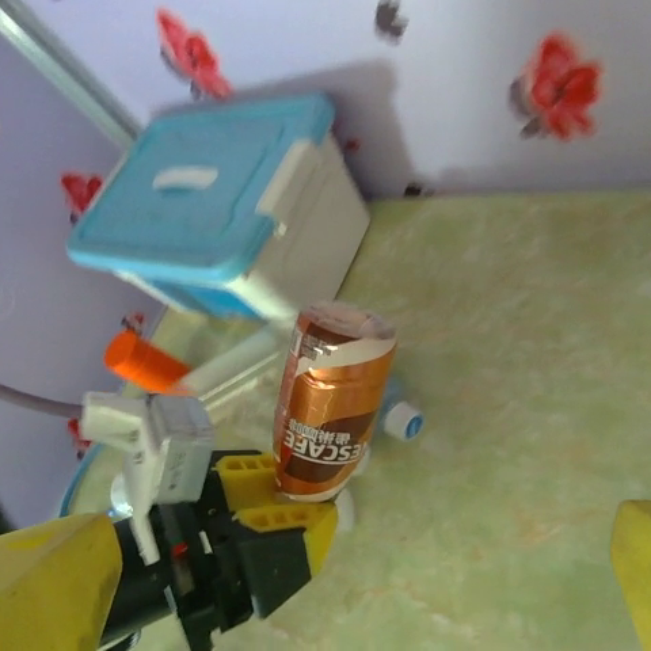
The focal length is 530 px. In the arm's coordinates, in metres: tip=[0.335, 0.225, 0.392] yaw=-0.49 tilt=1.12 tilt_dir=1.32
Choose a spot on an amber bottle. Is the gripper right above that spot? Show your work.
Amber bottle: at (334, 400)
Where the gripper would land: below the image
Offset right in the image ≈ -0.077 m
Offset up in the image ≈ 0.105 m
Image right, in the arm's axes = (cos(yaw), sin(yaw)) = (cos(-0.49), sin(-0.49)) = (0.882, -0.471)
Image up, in the arm's axes = (-sin(yaw), cos(yaw)) = (0.471, 0.882)
Move = offset right * image right + offset up * image up = -0.077 * (0.882, -0.471) + 0.105 * (0.471, 0.882) = (-0.018, 0.129) m
New position = tip + move = (0.335, 0.225) + (-0.018, 0.129) = (0.317, 0.354) m
Length of the move = sqrt((-0.018)^2 + 0.129^2) = 0.130 m
Lined up (within 0.02 m)? 0.130 >= 0.02, so no
